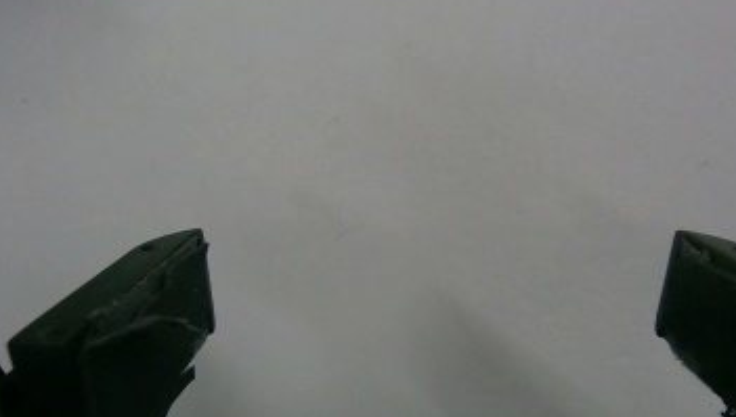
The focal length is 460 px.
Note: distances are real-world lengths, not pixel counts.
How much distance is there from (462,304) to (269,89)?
0.395 feet

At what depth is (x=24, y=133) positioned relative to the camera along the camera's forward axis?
199mm

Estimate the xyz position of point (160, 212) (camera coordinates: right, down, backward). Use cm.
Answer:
(-7.8, 0.2, -17.5)

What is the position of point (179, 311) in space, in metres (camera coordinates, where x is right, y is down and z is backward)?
(-0.032, 0.018, -0.079)

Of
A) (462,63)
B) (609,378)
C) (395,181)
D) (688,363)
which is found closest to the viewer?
(688,363)

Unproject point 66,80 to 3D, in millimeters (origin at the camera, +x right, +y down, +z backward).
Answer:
(-134, -57, -210)

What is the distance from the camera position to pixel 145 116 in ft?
0.646

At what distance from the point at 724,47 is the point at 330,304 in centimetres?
19.4

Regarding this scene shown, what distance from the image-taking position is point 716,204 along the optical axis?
15.6cm

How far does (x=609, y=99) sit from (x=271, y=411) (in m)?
0.170

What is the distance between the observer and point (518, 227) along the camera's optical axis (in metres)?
0.159

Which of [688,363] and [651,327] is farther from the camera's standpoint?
[651,327]

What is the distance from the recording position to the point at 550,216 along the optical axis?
160 mm

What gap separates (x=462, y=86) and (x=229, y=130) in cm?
9.7

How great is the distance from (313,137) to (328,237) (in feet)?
0.146

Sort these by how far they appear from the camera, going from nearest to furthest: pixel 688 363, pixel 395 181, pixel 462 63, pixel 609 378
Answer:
pixel 688 363 < pixel 609 378 < pixel 395 181 < pixel 462 63

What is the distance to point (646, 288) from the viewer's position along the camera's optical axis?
5.72 inches

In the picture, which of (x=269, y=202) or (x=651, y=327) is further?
(x=269, y=202)

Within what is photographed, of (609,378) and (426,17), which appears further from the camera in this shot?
(426,17)

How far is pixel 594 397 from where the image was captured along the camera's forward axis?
13.3cm

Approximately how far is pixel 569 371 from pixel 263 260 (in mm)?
108

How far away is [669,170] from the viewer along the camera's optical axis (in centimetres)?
16.3

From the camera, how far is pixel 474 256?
156 mm
